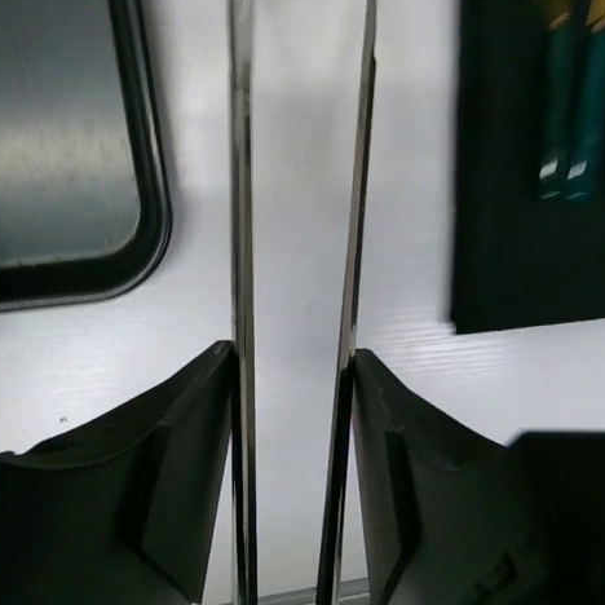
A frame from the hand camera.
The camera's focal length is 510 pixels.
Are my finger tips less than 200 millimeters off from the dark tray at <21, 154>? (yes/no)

yes

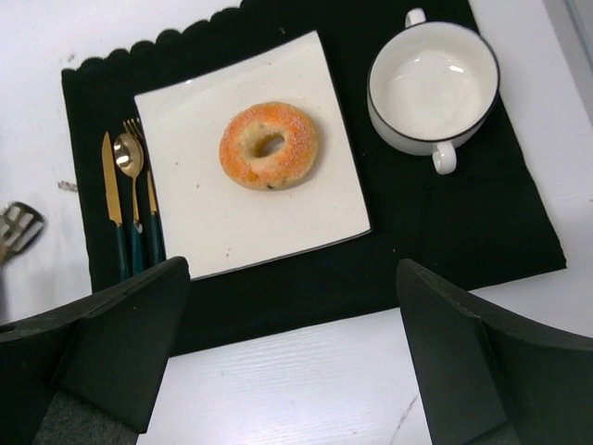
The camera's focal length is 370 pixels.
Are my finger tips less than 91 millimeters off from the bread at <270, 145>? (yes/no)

no

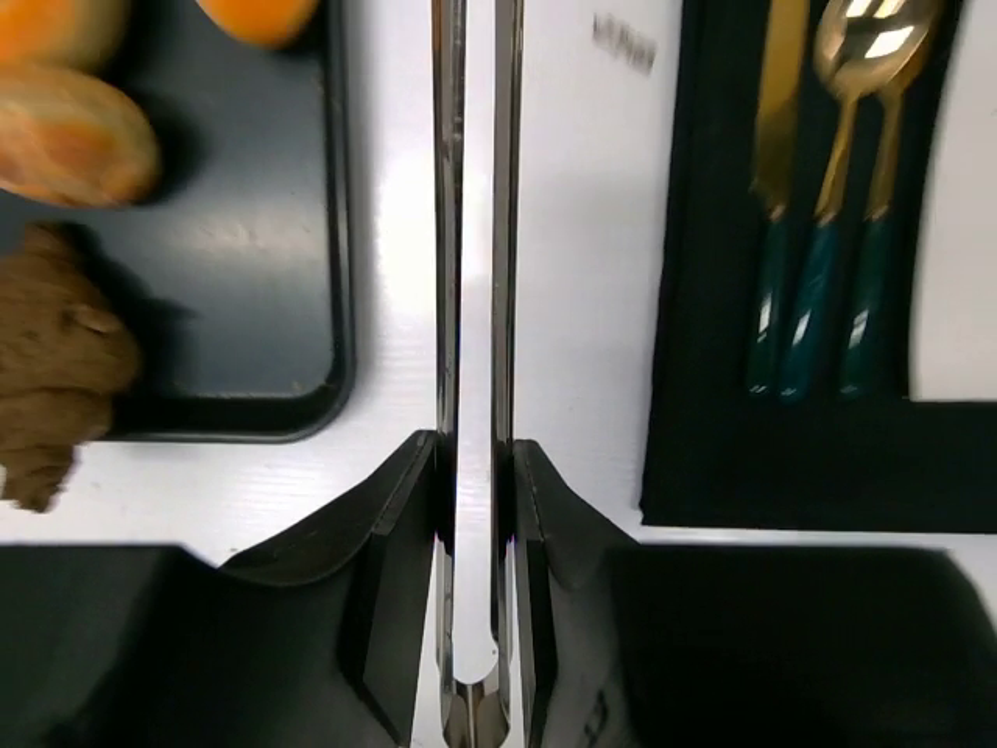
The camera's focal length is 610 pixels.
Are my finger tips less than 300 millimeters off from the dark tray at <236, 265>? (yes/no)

yes

